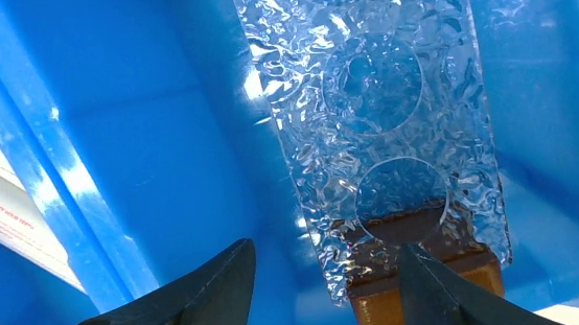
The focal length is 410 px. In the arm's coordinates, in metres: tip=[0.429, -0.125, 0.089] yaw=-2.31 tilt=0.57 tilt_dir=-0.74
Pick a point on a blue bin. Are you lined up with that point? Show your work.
Blue bin: pixel (136, 140)
Going straight down, the gripper lands at: (324, 238)
Gap right in the image ≈ -0.066 m
Gap up in the image ≈ 0.040 m
Image right, in the arm's axes = (cos(yaw), sin(yaw)) = (cos(-2.31), sin(-2.31)) = (-0.674, -0.739)
Image up, in the arm's axes = (-sin(yaw), cos(yaw)) = (0.739, -0.674)
Move = gap right × image right + gap up × image up = -0.066 × (-0.674, -0.739) + 0.040 × (0.739, -0.674) = (0.074, 0.022) m
Goal = tip + move = (0.429, -0.125) + (0.074, 0.022) = (0.503, -0.103) m
Distance to move = √(0.074² + 0.022²) = 0.077 m
Lined up (within 0.02 m)? 0.077 ≥ 0.02, so no
